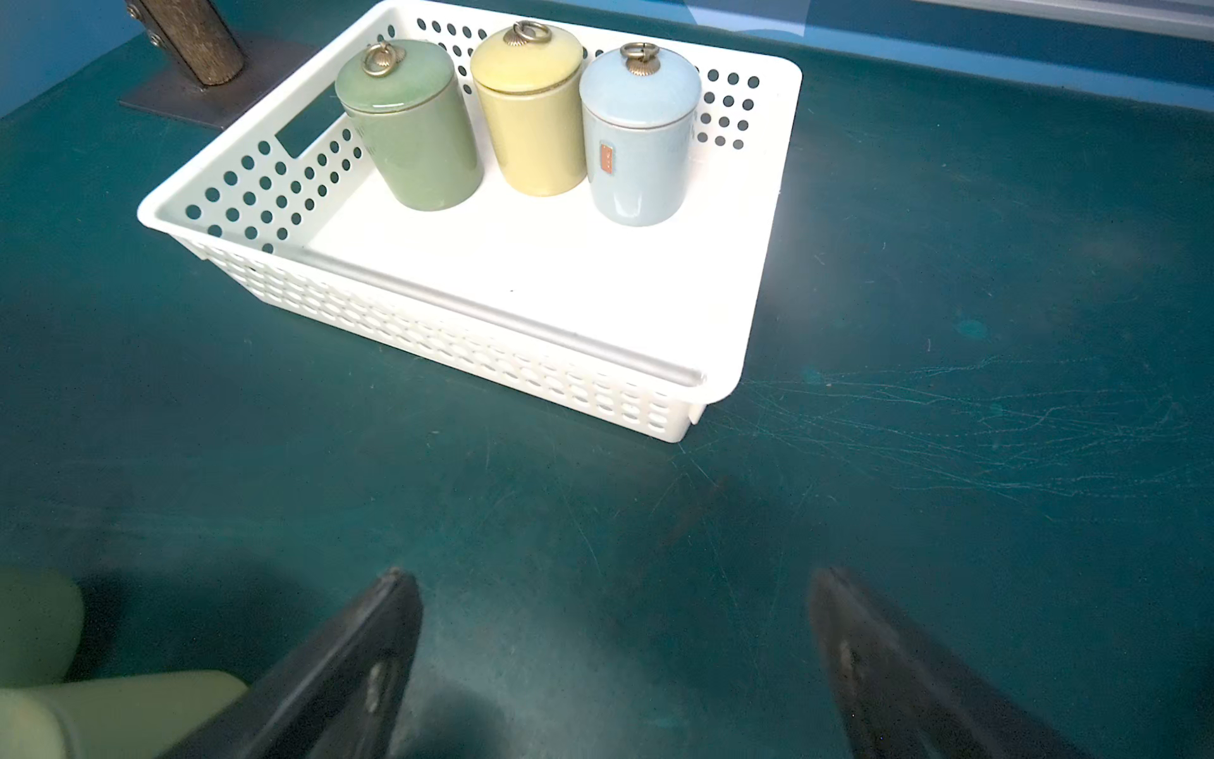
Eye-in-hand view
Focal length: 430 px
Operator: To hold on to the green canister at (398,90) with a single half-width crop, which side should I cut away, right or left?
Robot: right
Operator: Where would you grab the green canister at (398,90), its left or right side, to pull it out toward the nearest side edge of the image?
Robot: left
